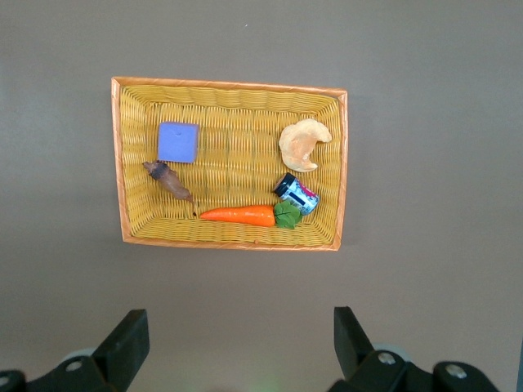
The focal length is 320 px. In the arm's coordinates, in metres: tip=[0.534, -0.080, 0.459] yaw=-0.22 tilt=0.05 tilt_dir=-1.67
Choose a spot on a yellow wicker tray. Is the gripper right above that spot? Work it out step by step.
Yellow wicker tray: at (229, 243)
Spot straight below the gripper: (254, 190)
Error right in the picture ≈ -0.046 m
Error up in the picture ≈ -0.087 m
Picture right, in the arm's axes = (cos(yaw), sin(yaw)) = (cos(-0.22), sin(-0.22)) = (0.976, -0.218)
Picture up, in the arm's axes = (-sin(yaw), cos(yaw)) = (0.218, 0.976)
Move = error right × picture right + error up × picture up = -0.046 × (0.976, -0.218) + (-0.087) × (0.218, 0.976) = (-0.064, -0.075) m
Goal = tip + move = (0.534, -0.080) + (-0.064, -0.075) = (0.470, -0.155) m
Length of the move = √((-0.064)² + (-0.075)²) = 0.099 m
Lined up (within 0.02 m)? 0.099 ≥ 0.02, so no
